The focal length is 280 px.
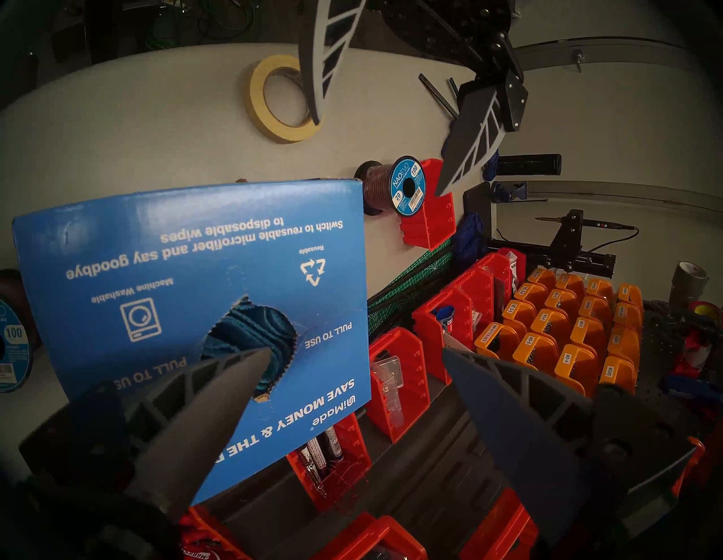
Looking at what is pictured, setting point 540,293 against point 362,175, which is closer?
point 362,175

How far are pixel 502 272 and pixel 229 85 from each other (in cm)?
63.9

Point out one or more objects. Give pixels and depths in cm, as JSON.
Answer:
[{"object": "shop towel", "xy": [250, 331], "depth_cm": 14.8}]

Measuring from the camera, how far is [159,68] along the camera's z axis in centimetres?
25.3

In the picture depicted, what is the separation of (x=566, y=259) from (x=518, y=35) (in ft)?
6.979

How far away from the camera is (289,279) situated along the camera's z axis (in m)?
0.158

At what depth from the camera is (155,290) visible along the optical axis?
113 millimetres

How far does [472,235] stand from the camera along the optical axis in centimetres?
72.0

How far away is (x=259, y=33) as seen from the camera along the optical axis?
38.70 inches

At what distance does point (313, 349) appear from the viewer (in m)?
0.179

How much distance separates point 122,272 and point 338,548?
0.283m

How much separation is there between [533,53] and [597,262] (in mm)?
1984

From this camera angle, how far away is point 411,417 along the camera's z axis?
1.504 ft

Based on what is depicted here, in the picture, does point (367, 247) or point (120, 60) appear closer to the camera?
point (120, 60)

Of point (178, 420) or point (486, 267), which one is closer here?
point (178, 420)

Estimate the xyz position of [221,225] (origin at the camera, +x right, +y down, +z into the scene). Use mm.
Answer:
(-64, -25, 127)

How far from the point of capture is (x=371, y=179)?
1.485 feet

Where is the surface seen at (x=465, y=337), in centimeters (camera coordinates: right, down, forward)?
(22.1, 12.1, 54.4)
